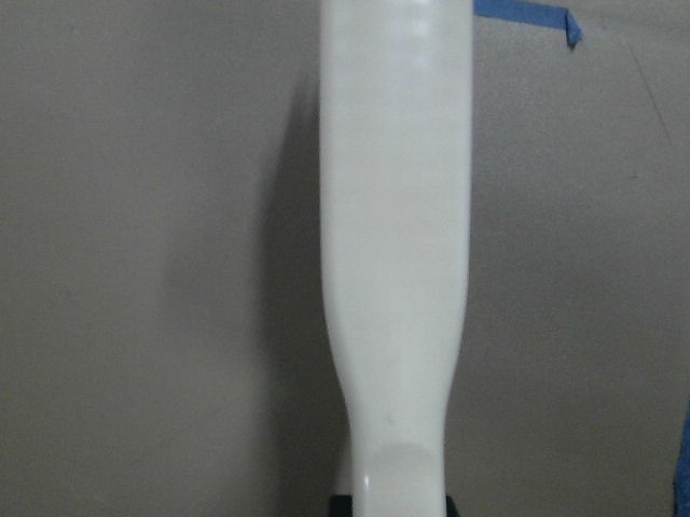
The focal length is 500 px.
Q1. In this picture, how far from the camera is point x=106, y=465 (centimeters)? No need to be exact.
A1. 23

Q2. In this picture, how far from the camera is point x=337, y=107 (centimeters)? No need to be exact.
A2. 13

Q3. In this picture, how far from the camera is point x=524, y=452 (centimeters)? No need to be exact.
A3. 22

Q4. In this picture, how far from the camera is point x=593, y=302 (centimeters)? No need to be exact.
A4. 22

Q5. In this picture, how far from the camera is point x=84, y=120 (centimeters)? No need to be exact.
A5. 23

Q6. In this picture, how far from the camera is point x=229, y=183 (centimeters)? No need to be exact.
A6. 23

